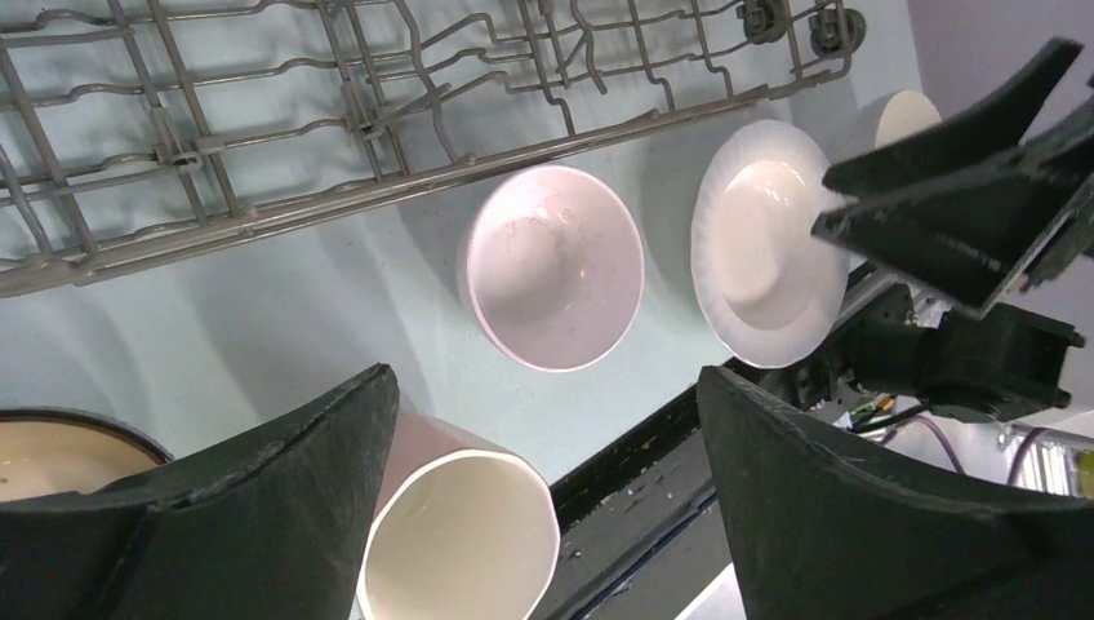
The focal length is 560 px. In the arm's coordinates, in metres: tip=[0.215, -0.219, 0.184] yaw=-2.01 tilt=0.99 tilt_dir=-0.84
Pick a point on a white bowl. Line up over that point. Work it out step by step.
White bowl: pixel (552, 265)
Spot straight below the gripper: (379, 345)
Error right in the image ≈ 0.104 m
Error up in the image ≈ 0.047 m
Image right, in the arm's axes = (cos(yaw), sin(yaw)) = (cos(-2.01), sin(-2.01)) = (-0.425, -0.905)
Image up, in the arm's axes = (-sin(yaw), cos(yaw)) = (0.905, -0.425)
Move = error right · image right + error up · image up = 0.104 · (-0.425, -0.905) + 0.047 · (0.905, -0.425) = (-0.002, -0.114) m
Target = tip + move = (0.215, -0.219) + (-0.002, -0.114) = (0.213, -0.333) m
Length of the move = √((-0.002)² + (-0.114)²) = 0.114 m
Lined up before moving (within 0.02 m)? 0.114 ≥ 0.02, so no
